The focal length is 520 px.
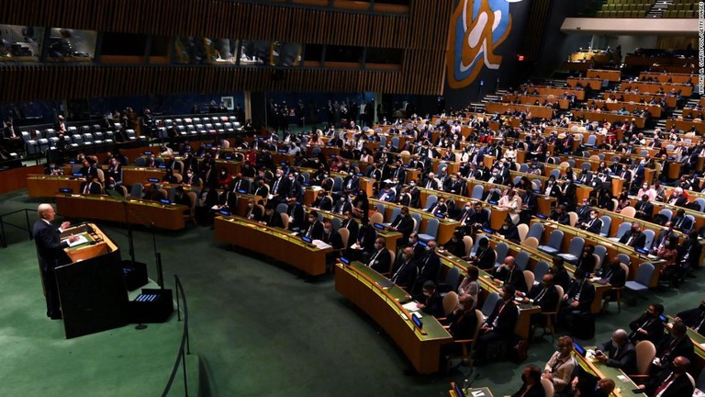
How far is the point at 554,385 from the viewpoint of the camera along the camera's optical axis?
5824 mm

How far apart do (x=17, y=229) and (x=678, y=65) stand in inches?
1345

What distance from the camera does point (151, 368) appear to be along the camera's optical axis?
20.5 feet

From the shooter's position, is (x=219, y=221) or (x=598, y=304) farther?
(x=219, y=221)

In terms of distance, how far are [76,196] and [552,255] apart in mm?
11241

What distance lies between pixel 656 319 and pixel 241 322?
610 cm

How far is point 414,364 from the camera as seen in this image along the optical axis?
6980mm

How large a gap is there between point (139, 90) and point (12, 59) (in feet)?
15.2

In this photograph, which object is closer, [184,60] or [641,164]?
[641,164]

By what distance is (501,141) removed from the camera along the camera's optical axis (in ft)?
65.9

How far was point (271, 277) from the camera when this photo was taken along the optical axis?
34.0 ft

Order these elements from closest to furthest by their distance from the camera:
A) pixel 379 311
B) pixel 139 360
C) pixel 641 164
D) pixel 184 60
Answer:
pixel 139 360 → pixel 379 311 → pixel 641 164 → pixel 184 60

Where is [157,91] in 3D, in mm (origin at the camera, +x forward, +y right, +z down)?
(21109, -7914, -4339)

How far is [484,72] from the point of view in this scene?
103 ft

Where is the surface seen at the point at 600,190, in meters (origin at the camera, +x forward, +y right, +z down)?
(13.51, 6.45, -0.20)

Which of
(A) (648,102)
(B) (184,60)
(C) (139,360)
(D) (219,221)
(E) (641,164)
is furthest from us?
(A) (648,102)

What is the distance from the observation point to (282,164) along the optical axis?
16344 mm

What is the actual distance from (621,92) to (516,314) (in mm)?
24168

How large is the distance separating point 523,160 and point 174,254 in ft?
42.8

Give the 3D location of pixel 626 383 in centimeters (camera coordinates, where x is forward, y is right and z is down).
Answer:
(591, 311, 210)

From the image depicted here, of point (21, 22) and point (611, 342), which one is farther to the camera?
point (21, 22)

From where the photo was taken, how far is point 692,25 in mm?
29297

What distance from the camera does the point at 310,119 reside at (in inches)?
1188
